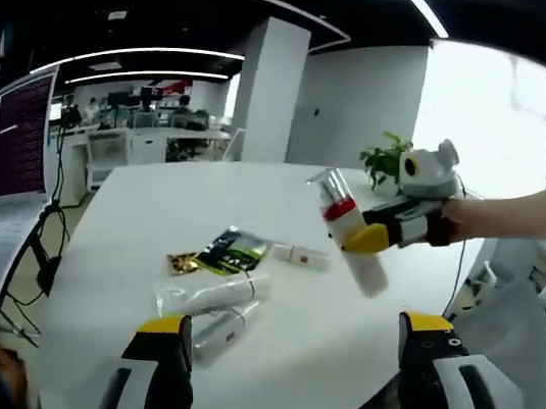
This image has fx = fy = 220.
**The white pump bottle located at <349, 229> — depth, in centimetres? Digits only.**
21.8

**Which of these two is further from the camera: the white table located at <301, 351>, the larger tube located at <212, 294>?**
larger tube

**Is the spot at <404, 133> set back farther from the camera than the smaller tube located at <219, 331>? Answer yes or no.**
yes

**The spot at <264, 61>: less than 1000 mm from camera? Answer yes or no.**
no

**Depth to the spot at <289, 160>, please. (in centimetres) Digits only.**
410.0

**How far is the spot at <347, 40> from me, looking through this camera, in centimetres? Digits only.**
258.6

